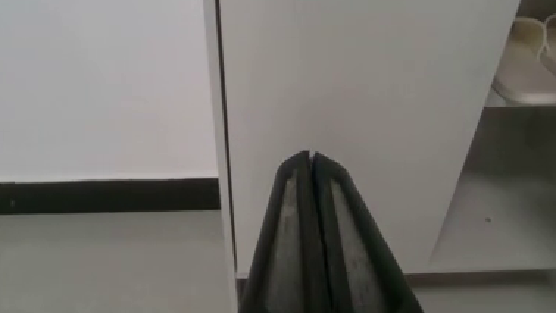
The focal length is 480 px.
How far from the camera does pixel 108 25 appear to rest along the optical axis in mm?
681

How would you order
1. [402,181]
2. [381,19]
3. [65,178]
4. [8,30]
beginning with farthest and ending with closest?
1. [65,178]
2. [8,30]
3. [402,181]
4. [381,19]

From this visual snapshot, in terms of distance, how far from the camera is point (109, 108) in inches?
29.79

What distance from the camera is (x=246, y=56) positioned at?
411mm

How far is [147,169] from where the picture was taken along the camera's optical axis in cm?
83.0

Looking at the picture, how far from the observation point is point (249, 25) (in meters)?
0.395

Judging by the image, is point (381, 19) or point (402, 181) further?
point (402, 181)

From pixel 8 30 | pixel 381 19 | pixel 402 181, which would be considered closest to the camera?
pixel 381 19

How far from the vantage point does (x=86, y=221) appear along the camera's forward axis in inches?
33.94

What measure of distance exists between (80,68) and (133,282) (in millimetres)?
344

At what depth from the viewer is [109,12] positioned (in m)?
0.670

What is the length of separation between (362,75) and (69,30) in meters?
0.453

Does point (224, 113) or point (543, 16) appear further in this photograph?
point (543, 16)

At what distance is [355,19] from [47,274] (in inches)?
25.96

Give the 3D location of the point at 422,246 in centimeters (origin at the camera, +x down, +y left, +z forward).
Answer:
(11.1, -17.8, 59.0)

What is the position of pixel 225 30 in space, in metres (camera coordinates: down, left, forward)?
(-0.101, 0.042, 0.394)

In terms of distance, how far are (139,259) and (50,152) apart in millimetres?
231

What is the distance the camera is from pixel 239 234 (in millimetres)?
540

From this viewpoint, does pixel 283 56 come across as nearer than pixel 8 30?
Yes

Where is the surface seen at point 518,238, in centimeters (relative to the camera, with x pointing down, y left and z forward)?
(11.8, -34.2, 68.3)

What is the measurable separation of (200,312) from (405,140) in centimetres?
43.5

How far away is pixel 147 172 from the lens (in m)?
0.834

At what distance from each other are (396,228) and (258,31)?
0.957ft
